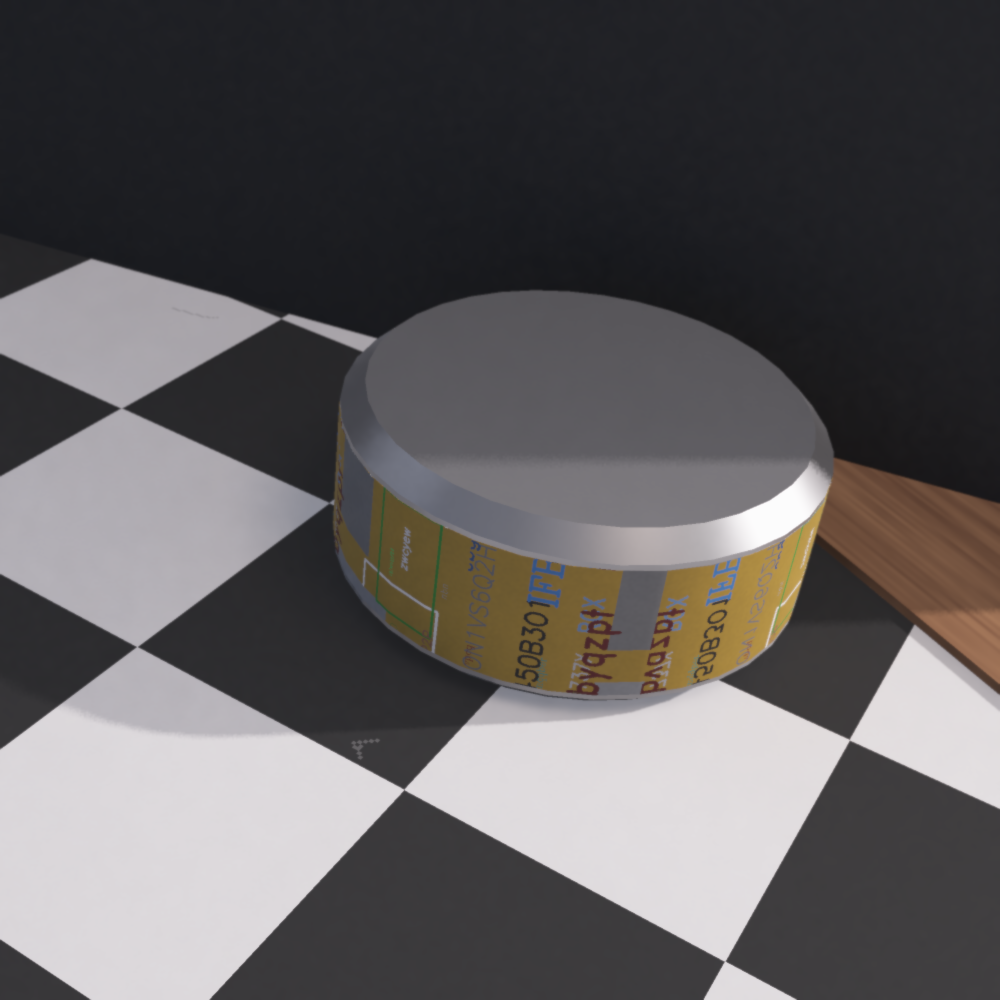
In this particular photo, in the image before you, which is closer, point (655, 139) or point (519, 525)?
point (519, 525)

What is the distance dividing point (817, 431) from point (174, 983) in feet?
0.440

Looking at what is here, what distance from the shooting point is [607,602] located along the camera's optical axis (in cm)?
21.0

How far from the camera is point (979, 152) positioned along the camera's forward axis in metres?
0.252

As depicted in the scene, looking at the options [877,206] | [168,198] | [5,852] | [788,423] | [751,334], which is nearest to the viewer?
[5,852]

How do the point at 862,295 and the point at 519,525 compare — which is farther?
the point at 862,295

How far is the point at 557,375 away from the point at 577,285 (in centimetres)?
5.7

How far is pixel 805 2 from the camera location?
24.9 cm

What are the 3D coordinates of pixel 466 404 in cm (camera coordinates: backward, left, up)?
(-23.1, 0.6, 1.6)

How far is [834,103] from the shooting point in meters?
0.257

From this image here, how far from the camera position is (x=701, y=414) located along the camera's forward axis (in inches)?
9.31

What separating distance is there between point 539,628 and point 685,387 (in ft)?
0.184

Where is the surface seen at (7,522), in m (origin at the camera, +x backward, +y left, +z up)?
(-0.248, 0.088, -0.004)

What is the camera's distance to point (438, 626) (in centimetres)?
22.1

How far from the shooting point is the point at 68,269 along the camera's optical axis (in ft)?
1.081

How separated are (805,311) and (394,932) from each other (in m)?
0.153

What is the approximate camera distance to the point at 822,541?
0.883 feet
